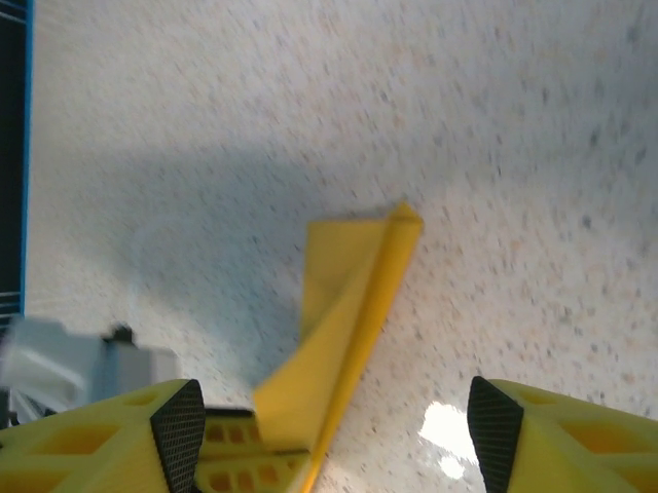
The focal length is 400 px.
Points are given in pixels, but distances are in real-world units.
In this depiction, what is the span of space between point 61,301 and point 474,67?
551 mm

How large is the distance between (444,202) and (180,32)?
27.4 cm

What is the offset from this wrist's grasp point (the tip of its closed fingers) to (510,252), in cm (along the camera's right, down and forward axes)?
(7.4, -3.4, 7.5)

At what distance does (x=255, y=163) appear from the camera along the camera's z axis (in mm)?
269

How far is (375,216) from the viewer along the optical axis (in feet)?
0.69

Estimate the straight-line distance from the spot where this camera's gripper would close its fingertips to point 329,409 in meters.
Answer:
0.13

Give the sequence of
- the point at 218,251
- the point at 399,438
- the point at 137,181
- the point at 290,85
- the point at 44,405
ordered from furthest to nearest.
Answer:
the point at 137,181
the point at 218,251
the point at 290,85
the point at 399,438
the point at 44,405

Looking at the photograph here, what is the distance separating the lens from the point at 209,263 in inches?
11.97

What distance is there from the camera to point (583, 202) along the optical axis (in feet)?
0.49

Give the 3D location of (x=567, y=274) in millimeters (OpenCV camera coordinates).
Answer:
(92, 9, 155)

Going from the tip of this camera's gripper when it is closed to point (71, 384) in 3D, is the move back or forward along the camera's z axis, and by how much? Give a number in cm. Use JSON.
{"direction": "forward", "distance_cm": 4.3}

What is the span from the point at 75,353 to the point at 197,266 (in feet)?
0.58

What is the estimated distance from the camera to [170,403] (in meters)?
0.08

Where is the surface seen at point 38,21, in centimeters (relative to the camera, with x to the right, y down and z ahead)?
(-40.8, -32.1, 55.7)

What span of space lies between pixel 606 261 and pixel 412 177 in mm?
88

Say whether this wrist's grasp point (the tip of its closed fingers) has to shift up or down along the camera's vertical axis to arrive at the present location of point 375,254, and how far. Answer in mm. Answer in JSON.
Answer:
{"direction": "up", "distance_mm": 33}

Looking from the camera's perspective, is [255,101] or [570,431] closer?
[570,431]

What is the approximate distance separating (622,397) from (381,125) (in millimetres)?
155

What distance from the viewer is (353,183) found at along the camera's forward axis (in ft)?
0.72

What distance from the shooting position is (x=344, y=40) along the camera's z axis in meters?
0.22

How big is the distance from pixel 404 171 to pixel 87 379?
0.16 meters

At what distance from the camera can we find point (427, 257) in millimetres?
192

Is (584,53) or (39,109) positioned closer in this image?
(584,53)

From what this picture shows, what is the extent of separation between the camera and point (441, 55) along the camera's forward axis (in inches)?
7.31

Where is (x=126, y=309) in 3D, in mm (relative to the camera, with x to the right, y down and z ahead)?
(-200, 58, 393)

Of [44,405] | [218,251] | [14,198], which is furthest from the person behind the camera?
[14,198]

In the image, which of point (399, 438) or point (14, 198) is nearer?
point (399, 438)
